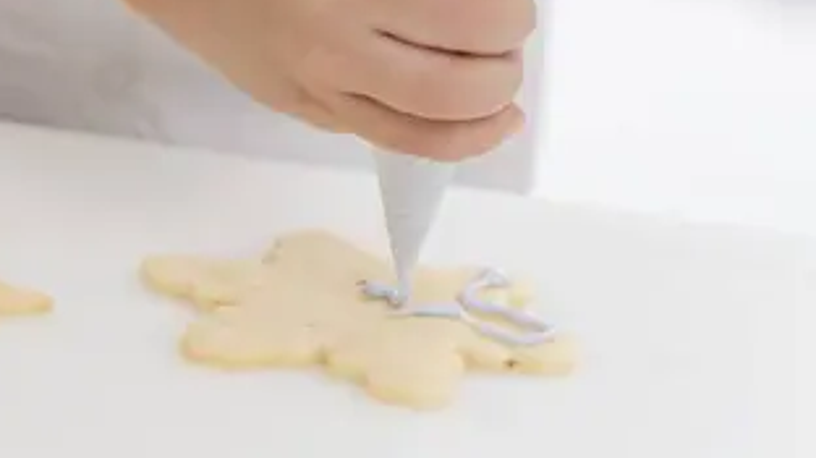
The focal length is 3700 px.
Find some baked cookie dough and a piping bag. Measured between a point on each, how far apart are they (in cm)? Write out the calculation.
Baked cookie dough: pixel (357, 317), depth ≈ 82.0 cm
Piping bag: pixel (417, 174), depth ≈ 83.1 cm
Gap across the image ≈ 3.3 cm
Depth gap = 83.1 - 82.0 = 1.1 cm
Total distance = sqrt(gap across the image^2 + depth gap^2) = sqrt(3.3^2 + 1.1^2) = 3.5 cm
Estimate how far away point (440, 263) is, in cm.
85.3
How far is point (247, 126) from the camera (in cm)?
98.2
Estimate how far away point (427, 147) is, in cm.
83.2
